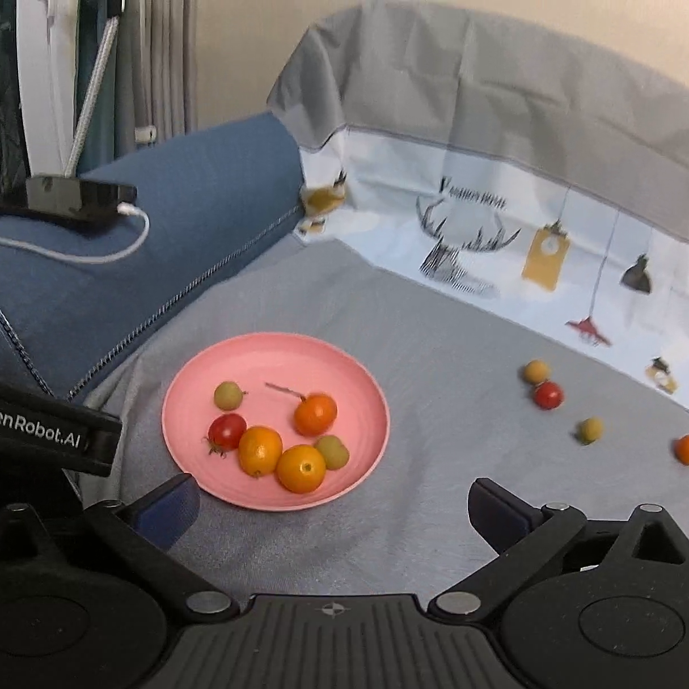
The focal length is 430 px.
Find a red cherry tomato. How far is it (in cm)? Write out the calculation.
Position in the image: (223, 436)
Opposite edges: (216, 452), (235, 413)
Span in the image = √((235 − 216)² + (452 − 413)²) = 43 px
Physical span ≈ 3.6 cm
Distance from the camera = focal length × physical span ÷ span in the image = 430 × 3.6 ÷ 43 = 36.0 cm
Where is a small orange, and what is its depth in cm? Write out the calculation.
Position in the image: (302, 464)
Opposite edges: (284, 452), (319, 487)
Span in the image = √((319 − 284)² + (487 − 452)²) = 49 px
Physical span ≈ 3.8 cm
Distance from the camera = focal length × physical span ÷ span in the image = 430 × 3.8 ÷ 49 = 33.3 cm
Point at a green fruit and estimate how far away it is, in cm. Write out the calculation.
Position in the image: (330, 446)
Opposite edges: (324, 436), (342, 467)
Span in the image = √((342 − 324)² + (467 − 436)²) = 36 px
Physical span ≈ 2.9 cm
Distance from the camera = focal length × physical span ÷ span in the image = 430 × 2.9 ÷ 36 = 34.6 cm
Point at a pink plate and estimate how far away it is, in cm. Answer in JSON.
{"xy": [305, 364], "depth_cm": 42.8}
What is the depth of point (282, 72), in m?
0.631
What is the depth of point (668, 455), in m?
0.398
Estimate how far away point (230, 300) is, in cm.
47.4
